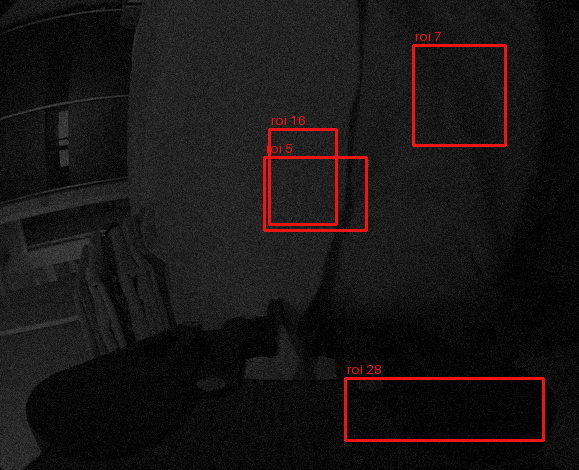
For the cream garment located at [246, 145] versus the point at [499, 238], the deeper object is the cream garment located at [246, 145].
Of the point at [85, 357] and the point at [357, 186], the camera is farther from the point at [85, 357].
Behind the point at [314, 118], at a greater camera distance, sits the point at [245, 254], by 6.8 cm.
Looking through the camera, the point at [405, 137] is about 8.3 cm away.
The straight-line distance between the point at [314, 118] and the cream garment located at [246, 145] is 6.0 cm.
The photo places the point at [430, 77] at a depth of 7.0 cm.
